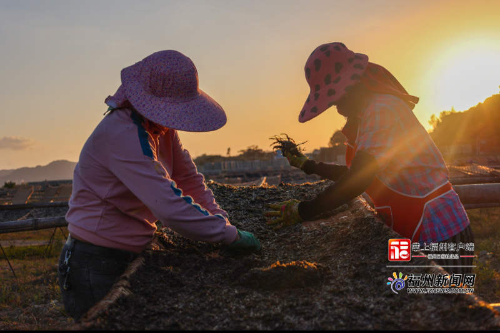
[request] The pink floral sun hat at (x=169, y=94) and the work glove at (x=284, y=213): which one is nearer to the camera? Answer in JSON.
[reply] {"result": "pink floral sun hat"}
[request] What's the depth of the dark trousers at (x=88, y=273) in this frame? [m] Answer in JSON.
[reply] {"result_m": 1.69}
